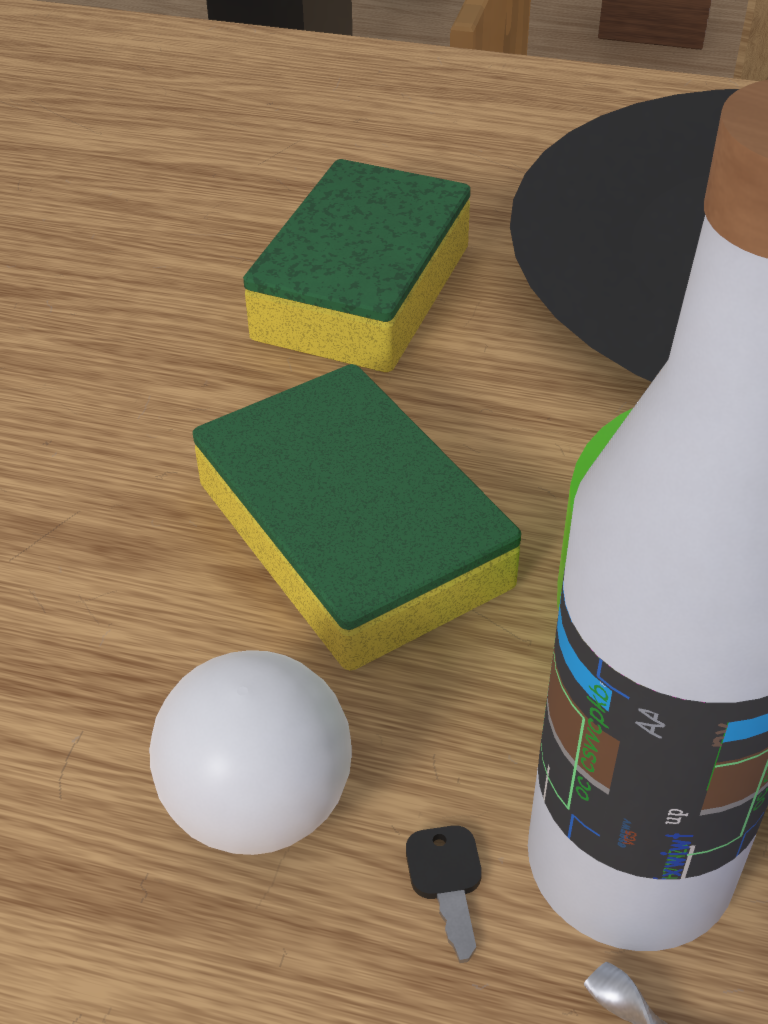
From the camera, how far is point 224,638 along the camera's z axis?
0.427 metres

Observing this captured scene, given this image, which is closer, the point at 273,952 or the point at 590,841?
the point at 590,841

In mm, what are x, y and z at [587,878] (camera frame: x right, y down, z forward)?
(53, 96, 333)

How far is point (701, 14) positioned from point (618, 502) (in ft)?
8.876

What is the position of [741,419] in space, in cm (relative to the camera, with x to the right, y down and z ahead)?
(6.4, -1.7, 23.1)

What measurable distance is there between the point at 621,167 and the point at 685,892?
1.273ft

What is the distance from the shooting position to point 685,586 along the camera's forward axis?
24.9 centimetres

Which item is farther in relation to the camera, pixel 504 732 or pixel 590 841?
pixel 504 732

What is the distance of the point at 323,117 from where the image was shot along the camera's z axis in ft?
2.193

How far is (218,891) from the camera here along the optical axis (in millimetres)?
363

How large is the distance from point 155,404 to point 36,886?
209 mm

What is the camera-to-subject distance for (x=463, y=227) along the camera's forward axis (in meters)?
0.566

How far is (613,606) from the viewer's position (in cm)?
26.2

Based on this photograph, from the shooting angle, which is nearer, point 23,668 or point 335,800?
point 335,800

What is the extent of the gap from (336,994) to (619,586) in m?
0.154

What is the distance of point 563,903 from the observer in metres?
0.351

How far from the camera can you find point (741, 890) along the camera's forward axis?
36.2 centimetres
